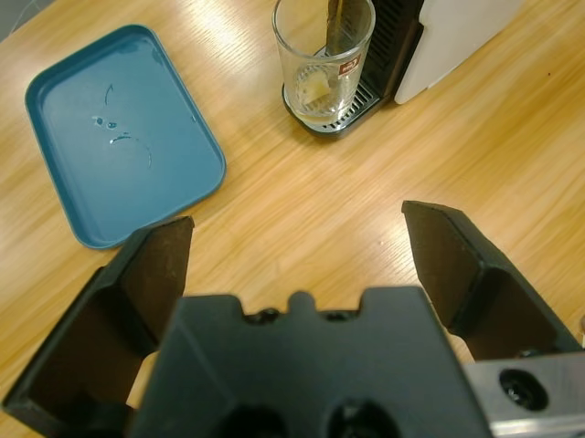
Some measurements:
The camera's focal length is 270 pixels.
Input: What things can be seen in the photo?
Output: A tray, a clear glass on a black slotted base, part of a white object and a dark gripper are seen over a wooden table.
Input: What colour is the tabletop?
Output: The tabletop is a light yellowish-brown wood colour.
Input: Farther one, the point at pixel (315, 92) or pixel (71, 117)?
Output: Pixel (71, 117).
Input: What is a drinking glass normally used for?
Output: Holding drinks.
